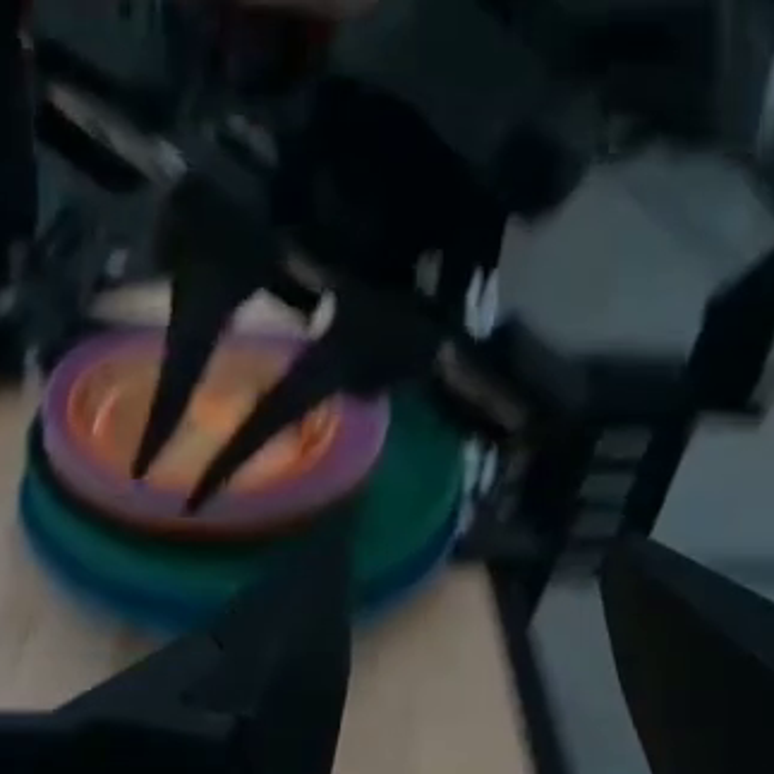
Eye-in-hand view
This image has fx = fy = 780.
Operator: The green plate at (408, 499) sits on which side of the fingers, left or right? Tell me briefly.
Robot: left
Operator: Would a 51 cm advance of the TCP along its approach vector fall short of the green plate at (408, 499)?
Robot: No
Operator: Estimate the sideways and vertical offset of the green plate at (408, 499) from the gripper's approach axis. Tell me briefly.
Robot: Shift 2.0 cm to the left and 13.3 cm down.
